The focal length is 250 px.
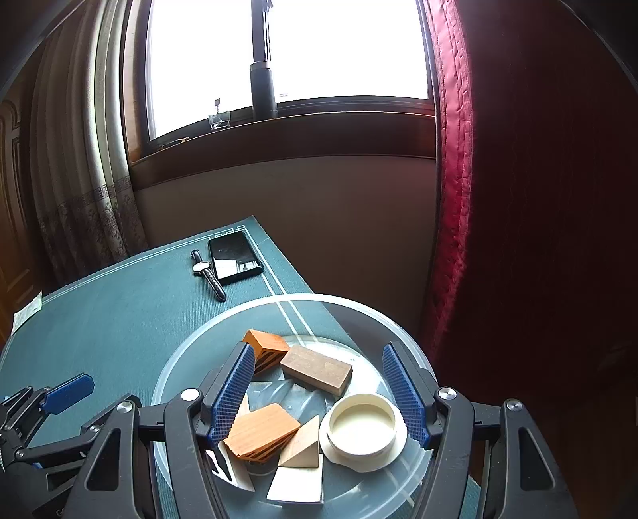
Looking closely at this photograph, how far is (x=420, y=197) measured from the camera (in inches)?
22.30

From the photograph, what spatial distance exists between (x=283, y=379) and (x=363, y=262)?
0.53 m

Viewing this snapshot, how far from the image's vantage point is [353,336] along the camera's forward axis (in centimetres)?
24.3

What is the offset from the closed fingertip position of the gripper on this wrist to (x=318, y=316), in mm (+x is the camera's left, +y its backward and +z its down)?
(4, -138, 2)

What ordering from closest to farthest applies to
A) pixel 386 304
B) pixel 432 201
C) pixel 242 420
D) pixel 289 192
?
pixel 242 420, pixel 432 201, pixel 289 192, pixel 386 304

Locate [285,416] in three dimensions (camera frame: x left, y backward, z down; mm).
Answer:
(26, -165, 101)

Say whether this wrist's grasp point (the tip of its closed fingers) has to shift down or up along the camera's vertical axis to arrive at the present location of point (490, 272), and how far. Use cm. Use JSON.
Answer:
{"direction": "up", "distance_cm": 5.2}

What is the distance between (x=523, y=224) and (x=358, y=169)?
0.41 m

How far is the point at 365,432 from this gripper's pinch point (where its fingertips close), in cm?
8.0

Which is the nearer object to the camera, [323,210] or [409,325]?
[323,210]

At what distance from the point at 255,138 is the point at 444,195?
0.48 m

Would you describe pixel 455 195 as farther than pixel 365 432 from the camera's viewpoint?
Yes

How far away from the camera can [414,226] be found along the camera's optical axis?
61.1 cm

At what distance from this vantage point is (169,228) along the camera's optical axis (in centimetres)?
75.7

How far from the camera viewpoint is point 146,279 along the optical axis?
366mm

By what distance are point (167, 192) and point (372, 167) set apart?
0.66 metres

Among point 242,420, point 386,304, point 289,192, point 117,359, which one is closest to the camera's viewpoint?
point 242,420

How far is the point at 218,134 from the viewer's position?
555mm

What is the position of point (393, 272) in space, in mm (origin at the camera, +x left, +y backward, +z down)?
(-212, -698, -26)

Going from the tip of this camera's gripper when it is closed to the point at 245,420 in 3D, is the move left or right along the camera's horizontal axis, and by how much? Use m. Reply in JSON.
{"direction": "left", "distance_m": 0.053}

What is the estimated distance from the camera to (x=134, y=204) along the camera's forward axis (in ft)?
2.28

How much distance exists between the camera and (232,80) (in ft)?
1.78

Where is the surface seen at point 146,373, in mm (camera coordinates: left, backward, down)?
(191, -208, 101)

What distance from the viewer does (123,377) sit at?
0.20 metres

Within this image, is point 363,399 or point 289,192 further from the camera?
point 289,192

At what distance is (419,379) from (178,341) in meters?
0.27

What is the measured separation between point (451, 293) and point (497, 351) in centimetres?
17.5
